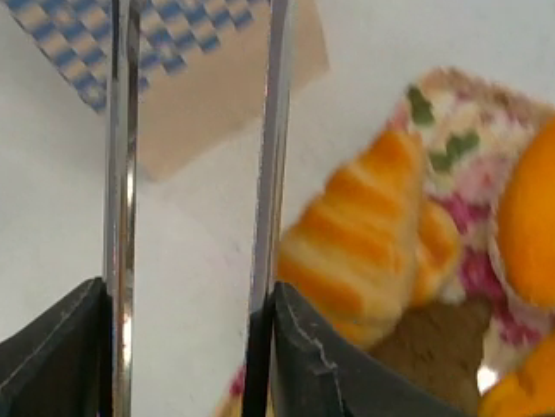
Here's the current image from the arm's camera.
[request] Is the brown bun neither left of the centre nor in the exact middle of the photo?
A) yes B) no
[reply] A) yes
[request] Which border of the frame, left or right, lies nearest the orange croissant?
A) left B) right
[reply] B) right
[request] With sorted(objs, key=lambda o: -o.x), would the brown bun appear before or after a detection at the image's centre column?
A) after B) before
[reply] B) before
